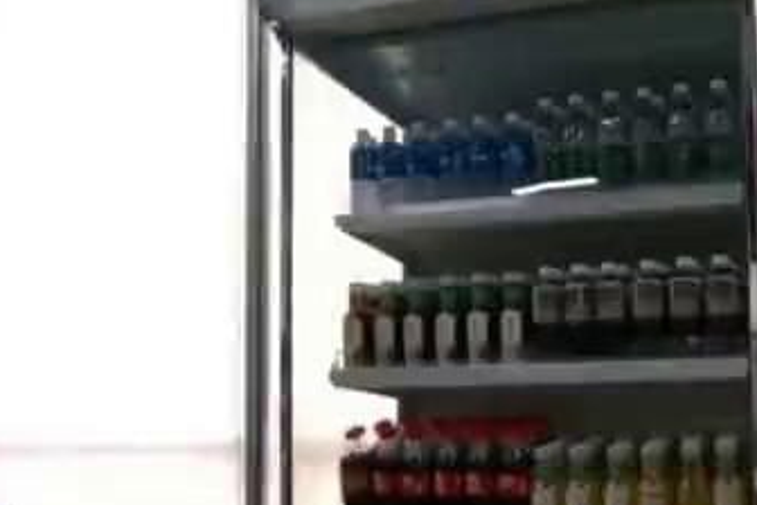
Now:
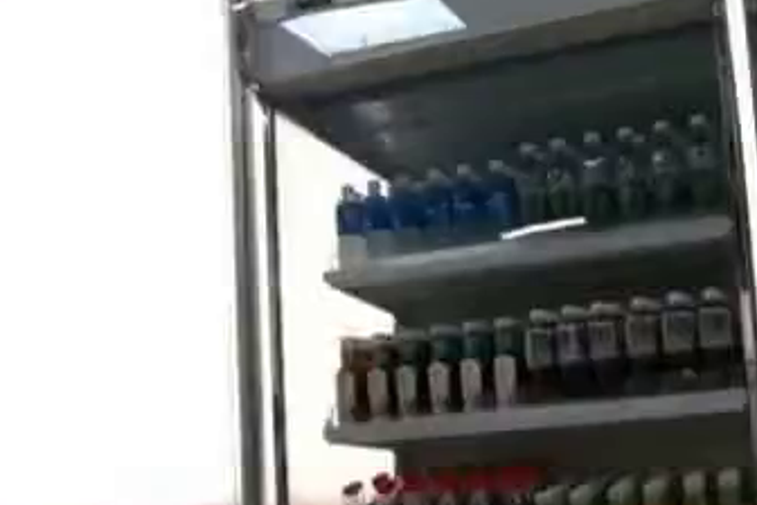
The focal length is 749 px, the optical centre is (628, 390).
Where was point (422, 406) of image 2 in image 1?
[427, 356]
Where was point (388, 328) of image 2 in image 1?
[397, 275]
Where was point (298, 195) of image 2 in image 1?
[311, 137]
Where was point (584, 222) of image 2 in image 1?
[597, 181]
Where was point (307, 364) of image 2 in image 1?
[314, 303]
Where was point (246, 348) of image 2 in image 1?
[254, 288]
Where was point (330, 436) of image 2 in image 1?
[335, 379]
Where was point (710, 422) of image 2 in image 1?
[711, 388]
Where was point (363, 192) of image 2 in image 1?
[379, 138]
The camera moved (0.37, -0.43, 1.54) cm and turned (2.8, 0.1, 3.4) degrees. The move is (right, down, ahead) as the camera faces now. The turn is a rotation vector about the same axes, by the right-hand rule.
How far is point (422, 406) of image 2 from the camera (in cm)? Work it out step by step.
Match in image 1: (427, 356)
Lens distortion: small
Corrected for the turn = (427, 356) rotated by (-2.8, -0.1, -3.4) degrees = (425, 405)
Disparity in x = 425 - 422 = 3 px, too small to triangulate
Estimated depth ≈ 157.7 cm
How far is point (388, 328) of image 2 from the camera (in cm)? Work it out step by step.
Match in image 1: (397, 275)
Lens distortion: small
Corrected for the turn = (397, 275) rotated by (-2.8, -0.1, -3.4) degrees = (392, 326)
Disparity in x = 392 - 388 = 4 px, too small to triangulate
Estimated depth ≈ 224.9 cm
